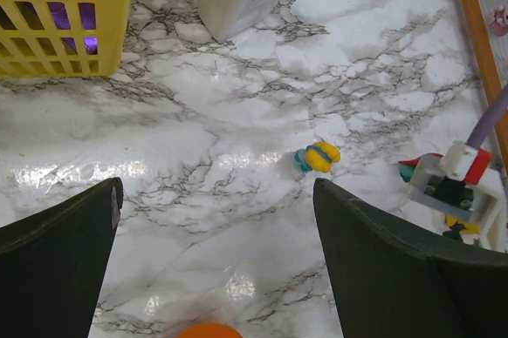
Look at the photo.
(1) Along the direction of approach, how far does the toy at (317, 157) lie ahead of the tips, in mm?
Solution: 120
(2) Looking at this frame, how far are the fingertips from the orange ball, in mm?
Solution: 193
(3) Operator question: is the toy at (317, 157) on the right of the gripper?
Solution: Yes
